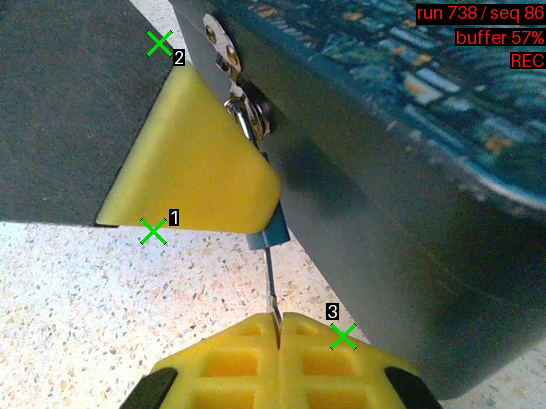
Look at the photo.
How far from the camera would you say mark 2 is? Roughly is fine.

about 0.06 metres

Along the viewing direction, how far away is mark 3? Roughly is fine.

about 0.08 metres

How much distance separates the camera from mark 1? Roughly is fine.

about 0.21 metres

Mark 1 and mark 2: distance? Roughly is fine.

about 0.16 metres

